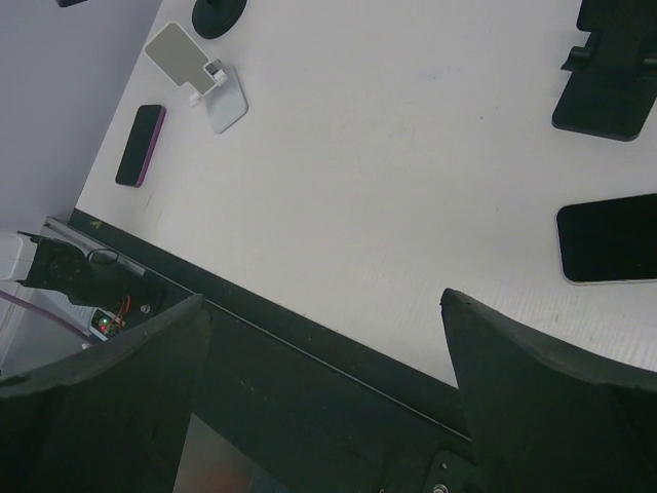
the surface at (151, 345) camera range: 99 millimetres
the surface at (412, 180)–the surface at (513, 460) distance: 361 millimetres
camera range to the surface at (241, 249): 523 millimetres
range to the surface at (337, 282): 443 millimetres
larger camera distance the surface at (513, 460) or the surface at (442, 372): The surface at (442, 372)
